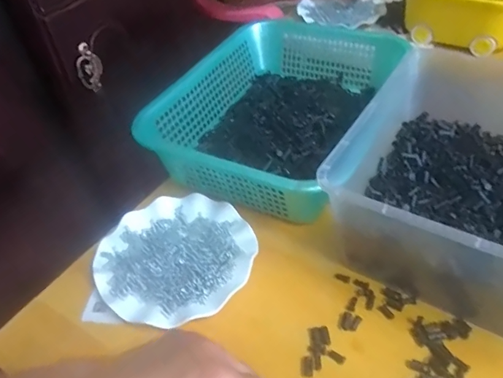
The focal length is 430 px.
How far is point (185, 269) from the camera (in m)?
0.509
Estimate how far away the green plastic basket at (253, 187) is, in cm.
66.6
